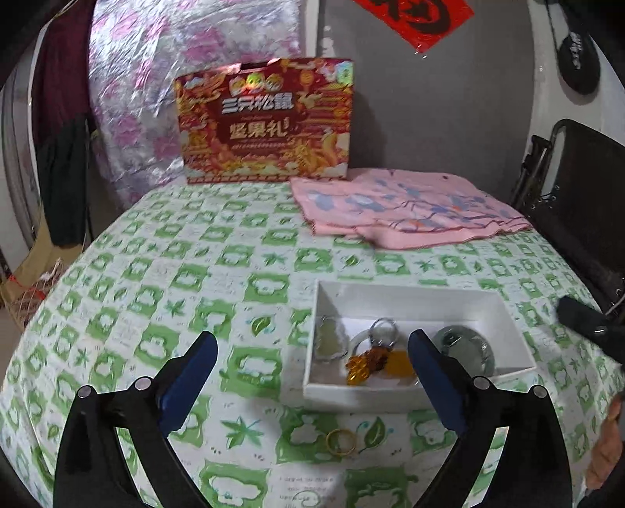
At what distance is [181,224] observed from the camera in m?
0.350

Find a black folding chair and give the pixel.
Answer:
(577,187)

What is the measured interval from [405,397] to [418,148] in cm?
72.3

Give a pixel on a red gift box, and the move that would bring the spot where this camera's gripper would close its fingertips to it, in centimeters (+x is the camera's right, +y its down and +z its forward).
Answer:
[265, 121], offset (-9.9, -33.6, 29.8)

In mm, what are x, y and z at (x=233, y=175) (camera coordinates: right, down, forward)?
(-188, -211, 512)

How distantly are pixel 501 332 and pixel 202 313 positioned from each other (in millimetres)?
291

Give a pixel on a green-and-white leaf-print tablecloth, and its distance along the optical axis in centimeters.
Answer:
(187, 273), 25.5 centimeters

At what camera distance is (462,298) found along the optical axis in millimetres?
196

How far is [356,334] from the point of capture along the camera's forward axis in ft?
0.670

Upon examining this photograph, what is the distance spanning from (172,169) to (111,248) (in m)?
0.428

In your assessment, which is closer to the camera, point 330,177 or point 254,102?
point 254,102

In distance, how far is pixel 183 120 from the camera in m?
0.424

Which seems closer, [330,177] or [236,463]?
[236,463]

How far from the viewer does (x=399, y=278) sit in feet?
0.868

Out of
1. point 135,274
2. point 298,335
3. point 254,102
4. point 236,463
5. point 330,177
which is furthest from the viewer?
point 330,177

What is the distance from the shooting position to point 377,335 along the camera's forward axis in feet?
0.621

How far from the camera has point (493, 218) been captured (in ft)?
1.321

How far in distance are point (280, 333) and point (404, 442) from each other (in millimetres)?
136

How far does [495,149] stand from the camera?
0.586 meters

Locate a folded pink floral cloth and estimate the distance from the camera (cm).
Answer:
[410, 211], 39.0 cm

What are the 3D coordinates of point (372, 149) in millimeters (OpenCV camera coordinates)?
(176, -350, 644)
